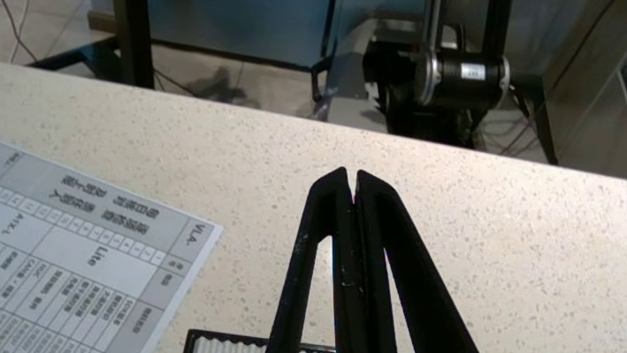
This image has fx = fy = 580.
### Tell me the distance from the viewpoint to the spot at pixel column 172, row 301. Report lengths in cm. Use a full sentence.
From where the picture was taken, the spot at pixel column 172, row 301 is about 39.1 cm away.

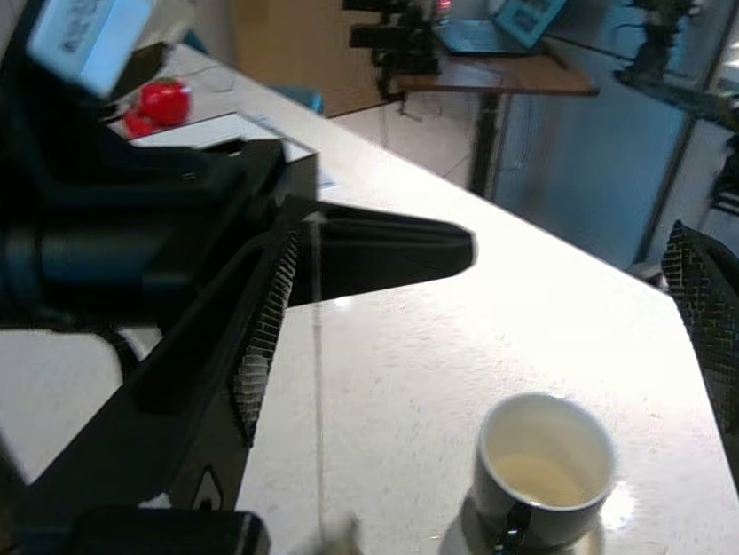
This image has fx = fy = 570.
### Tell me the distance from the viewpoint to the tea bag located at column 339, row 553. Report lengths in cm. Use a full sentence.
From where the picture was taken, the tea bag located at column 339, row 553 is about 40.1 cm away.

